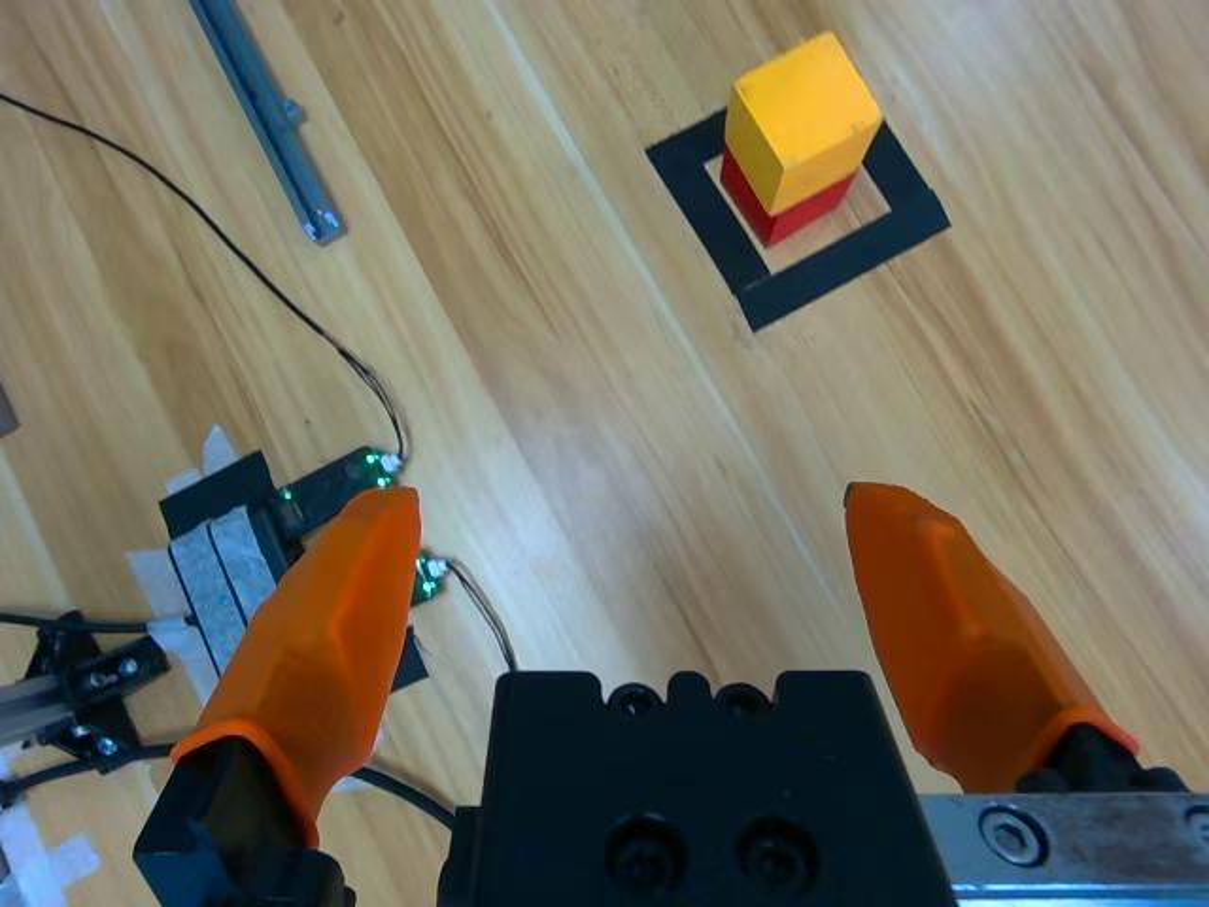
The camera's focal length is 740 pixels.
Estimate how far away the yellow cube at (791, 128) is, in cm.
27.3
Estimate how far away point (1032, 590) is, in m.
0.32
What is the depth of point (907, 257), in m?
0.33
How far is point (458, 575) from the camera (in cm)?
33.4
